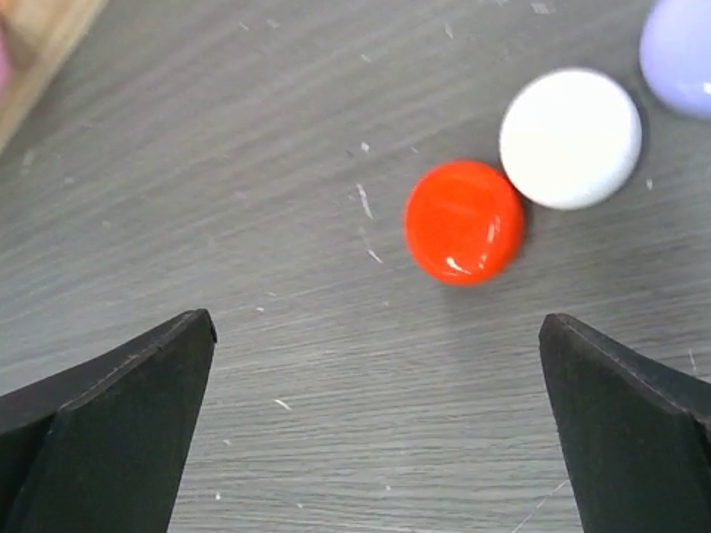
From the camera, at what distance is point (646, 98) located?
19.8 cm

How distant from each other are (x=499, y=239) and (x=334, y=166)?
100 millimetres

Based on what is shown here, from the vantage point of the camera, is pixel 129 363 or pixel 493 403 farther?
pixel 493 403

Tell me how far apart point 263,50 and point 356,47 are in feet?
0.198

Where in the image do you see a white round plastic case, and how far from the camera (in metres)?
[571, 141], 0.195 metres

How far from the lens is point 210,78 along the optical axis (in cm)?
32.7

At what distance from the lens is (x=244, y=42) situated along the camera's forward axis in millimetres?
311

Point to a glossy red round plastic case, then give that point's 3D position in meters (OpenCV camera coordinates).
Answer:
(465, 222), at (0.042, -0.017, 0.217)

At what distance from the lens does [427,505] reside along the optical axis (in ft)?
0.829

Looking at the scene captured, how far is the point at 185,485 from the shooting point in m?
0.346

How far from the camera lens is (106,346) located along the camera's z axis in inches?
15.31

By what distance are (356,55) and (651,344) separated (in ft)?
0.584

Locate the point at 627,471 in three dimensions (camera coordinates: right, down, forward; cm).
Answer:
(4.6, 3.5, 9.6)

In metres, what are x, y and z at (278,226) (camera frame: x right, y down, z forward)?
(-0.039, -0.021, 0.300)

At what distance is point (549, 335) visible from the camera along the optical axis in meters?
0.142

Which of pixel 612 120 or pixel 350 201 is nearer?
pixel 612 120

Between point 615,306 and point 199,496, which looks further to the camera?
point 199,496

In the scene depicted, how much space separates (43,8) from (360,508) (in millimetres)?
353

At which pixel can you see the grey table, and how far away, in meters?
(216,163), 0.325 meters

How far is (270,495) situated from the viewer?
0.306m
